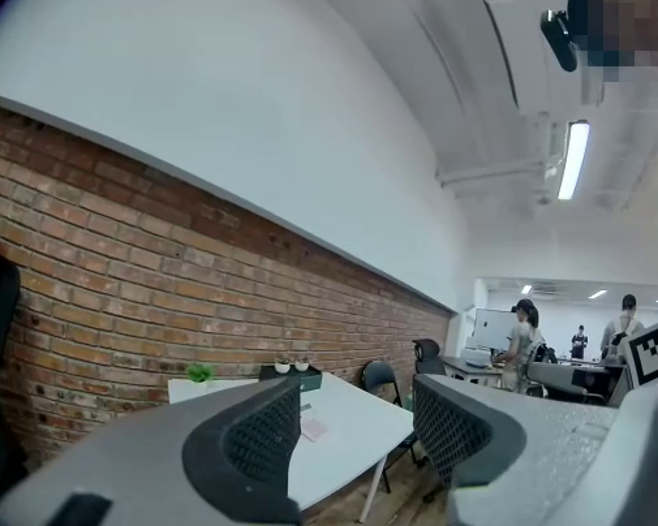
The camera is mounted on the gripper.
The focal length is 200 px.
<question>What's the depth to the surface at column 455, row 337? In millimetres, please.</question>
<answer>Maybe 2863 mm.</answer>
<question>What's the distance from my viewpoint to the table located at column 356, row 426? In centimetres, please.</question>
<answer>Roughly 55.9 cm.</answer>
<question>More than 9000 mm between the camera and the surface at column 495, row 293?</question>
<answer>no</answer>
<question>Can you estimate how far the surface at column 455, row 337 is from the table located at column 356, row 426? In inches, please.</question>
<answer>It's about 126.6 in.</answer>
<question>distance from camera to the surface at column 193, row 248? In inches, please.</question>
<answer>Around 27.7 in.</answer>
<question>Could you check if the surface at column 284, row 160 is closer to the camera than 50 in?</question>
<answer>yes</answer>
